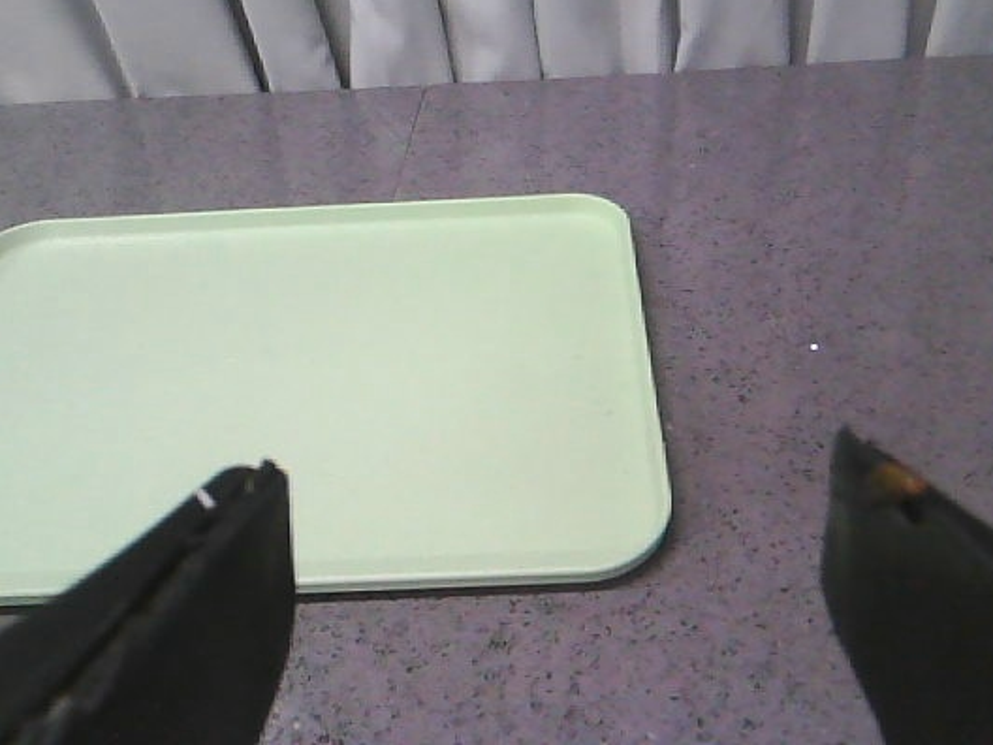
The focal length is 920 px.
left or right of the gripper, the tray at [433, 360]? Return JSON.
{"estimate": "left"}
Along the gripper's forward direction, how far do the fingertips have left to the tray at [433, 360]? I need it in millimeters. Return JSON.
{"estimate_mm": 304}
